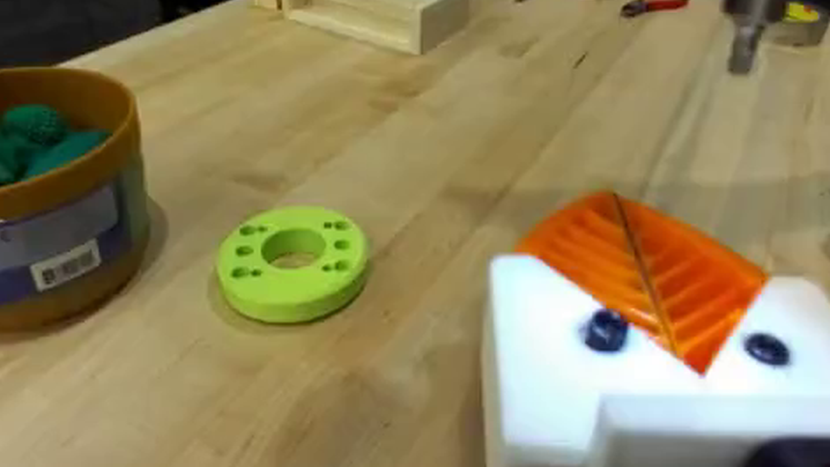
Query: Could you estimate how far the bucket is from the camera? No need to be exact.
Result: It's about 311 millimetres away.
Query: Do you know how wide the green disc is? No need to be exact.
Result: Around 85 millimetres across.
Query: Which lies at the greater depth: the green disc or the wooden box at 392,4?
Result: Looks like the wooden box.
